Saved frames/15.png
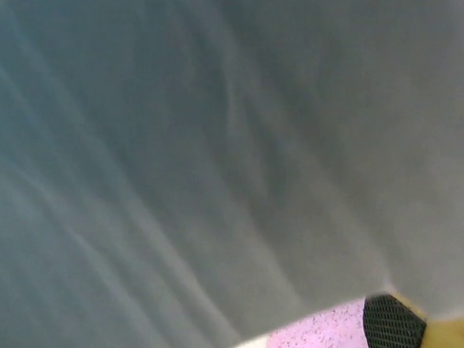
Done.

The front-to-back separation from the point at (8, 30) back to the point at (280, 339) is 7.0 cm.
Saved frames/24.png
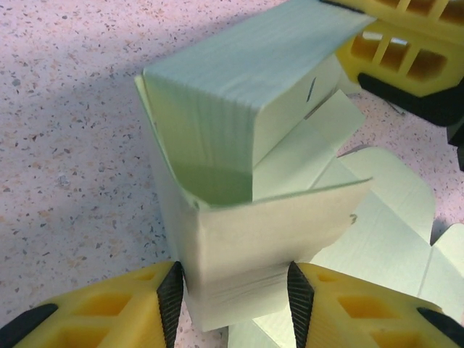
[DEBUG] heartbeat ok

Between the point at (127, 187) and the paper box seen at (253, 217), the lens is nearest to the paper box seen at (253, 217).
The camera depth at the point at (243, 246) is 7.1 cm.
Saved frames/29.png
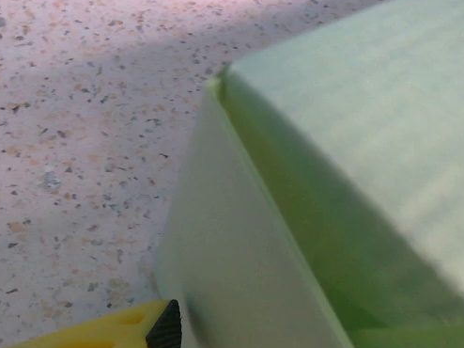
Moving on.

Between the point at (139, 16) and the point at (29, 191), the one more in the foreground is the point at (29, 191).
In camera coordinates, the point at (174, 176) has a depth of 14.8 cm.
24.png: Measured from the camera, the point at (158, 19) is 22.3 cm away.
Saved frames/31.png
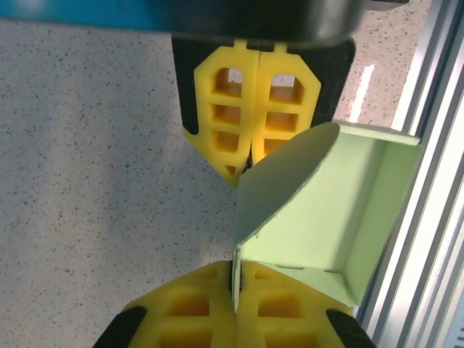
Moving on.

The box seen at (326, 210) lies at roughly 25.0 cm from the camera.
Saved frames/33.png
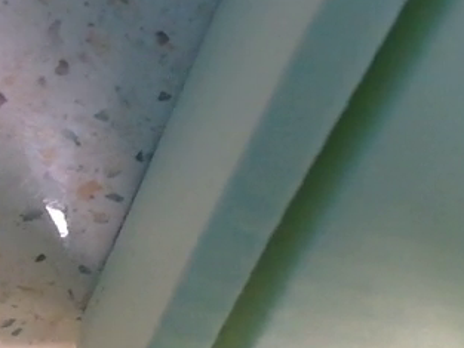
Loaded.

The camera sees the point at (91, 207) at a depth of 9.2 cm.
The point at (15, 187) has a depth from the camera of 8.8 cm.
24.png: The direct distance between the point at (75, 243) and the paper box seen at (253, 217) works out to 12.4 cm.
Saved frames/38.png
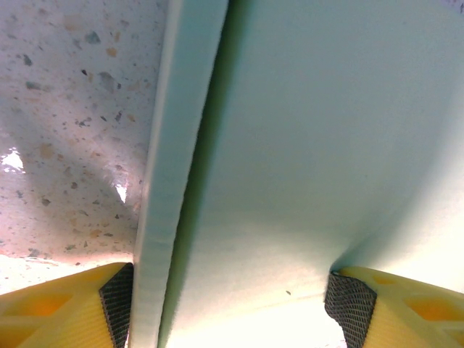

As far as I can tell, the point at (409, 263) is 13.7 cm from the camera.
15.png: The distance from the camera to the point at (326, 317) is 30.9 cm.
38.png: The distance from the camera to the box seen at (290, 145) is 8.7 cm.
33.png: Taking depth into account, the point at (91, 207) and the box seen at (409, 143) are 5.2 cm apart.
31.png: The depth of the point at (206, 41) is 8.3 cm.
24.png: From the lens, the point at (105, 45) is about 19.8 cm away.
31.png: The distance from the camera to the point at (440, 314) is 31.2 cm.
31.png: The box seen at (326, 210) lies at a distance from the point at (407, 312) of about 17.6 cm.
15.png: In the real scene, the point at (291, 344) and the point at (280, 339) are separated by 1.2 cm, point to point.
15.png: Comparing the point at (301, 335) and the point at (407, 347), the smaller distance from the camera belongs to the point at (407, 347).
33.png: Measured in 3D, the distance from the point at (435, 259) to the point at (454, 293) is 0.7 cm.
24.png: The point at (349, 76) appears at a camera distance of 12.0 cm.
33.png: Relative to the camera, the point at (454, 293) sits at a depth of 7.3 cm.
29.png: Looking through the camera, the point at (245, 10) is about 19.0 cm away.
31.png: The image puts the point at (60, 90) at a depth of 28.4 cm.
